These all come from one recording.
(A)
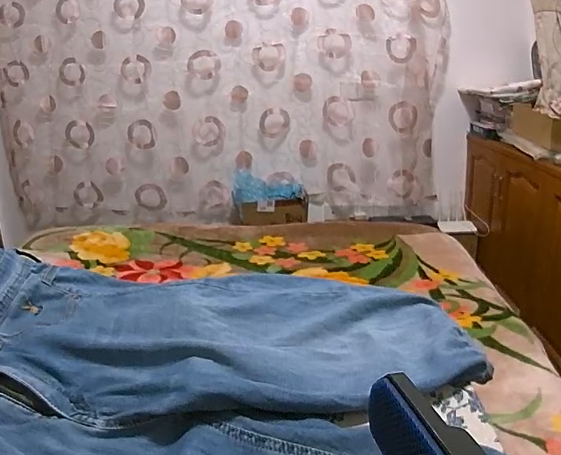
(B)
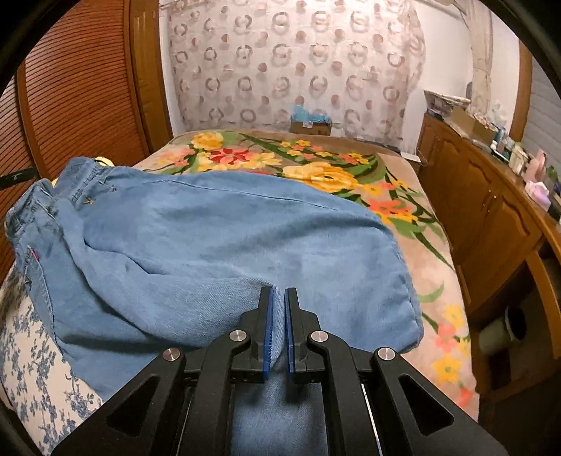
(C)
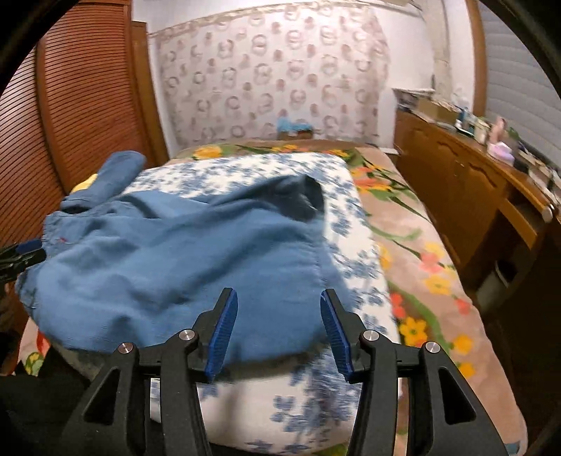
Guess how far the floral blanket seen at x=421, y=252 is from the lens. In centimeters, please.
58 cm
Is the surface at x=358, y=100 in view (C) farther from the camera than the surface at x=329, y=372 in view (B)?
yes
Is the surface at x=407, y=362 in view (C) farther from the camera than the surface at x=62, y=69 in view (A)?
no
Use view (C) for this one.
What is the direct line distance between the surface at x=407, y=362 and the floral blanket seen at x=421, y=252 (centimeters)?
65 cm
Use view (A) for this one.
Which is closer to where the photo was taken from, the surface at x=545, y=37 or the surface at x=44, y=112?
the surface at x=545, y=37
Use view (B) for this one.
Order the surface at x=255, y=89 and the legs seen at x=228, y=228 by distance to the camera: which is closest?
the legs seen at x=228, y=228
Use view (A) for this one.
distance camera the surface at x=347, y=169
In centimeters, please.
224 cm
